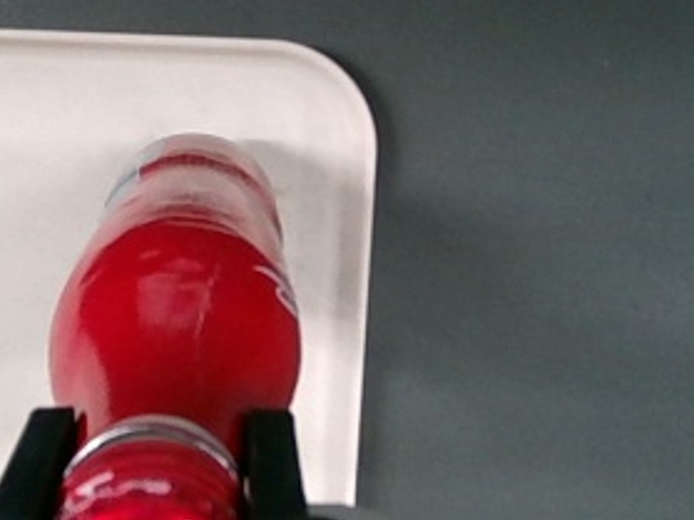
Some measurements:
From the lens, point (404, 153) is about 31.7cm away.
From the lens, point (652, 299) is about 32.9cm away.
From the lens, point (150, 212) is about 19.7cm away.
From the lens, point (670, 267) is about 32.7cm away.
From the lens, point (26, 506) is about 12.3cm away.
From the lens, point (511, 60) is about 31.2cm away.
